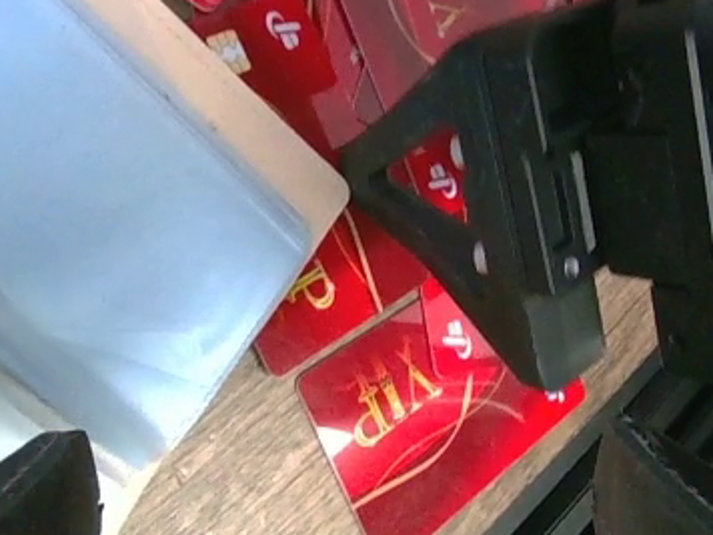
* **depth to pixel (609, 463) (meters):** 0.093
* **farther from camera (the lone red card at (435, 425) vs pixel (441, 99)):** lone red card at (435, 425)
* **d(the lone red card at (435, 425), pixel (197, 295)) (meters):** 0.079
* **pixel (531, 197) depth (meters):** 0.129
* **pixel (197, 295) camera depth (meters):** 0.167
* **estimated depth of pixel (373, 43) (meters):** 0.211
